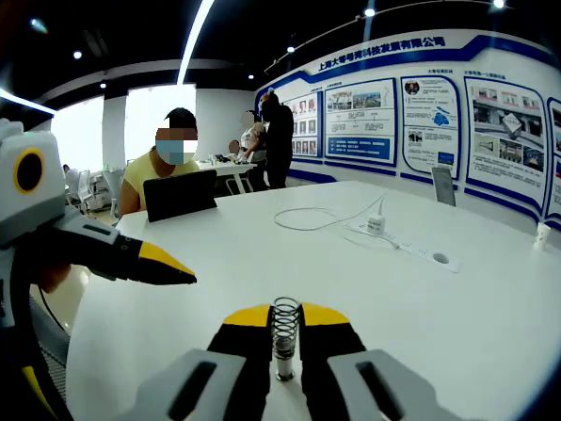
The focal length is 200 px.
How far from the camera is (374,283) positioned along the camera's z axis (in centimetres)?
25.2

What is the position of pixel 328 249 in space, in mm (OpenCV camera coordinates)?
(89, 72, 358)

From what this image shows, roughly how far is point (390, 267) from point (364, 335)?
6.09 inches

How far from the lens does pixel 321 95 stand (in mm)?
2617

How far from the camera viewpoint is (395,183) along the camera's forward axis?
197.3cm

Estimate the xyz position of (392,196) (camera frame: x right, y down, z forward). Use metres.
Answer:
(0.500, -0.064, 0.786)

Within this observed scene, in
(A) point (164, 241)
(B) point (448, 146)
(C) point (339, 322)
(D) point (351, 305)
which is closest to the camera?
(C) point (339, 322)

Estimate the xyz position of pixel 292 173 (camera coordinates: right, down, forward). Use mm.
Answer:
(221, -697, 3709)

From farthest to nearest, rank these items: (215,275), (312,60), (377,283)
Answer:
(312,60), (215,275), (377,283)

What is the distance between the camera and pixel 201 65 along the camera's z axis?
9.856ft

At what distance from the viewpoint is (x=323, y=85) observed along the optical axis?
99.55 inches

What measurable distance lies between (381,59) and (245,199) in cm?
239.1

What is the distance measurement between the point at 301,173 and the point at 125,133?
13.141ft

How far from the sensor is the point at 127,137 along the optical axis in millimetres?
3210

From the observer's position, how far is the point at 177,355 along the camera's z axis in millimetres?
136

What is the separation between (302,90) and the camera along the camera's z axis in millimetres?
2937

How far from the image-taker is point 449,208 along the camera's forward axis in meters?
0.625

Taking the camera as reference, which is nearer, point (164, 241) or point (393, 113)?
point (164, 241)

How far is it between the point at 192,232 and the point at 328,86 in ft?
9.552

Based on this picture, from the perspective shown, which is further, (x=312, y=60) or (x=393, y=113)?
(x=312, y=60)

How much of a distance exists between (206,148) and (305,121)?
2438 mm

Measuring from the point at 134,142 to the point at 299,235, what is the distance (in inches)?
184.12

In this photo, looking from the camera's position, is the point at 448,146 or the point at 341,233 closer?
the point at 341,233
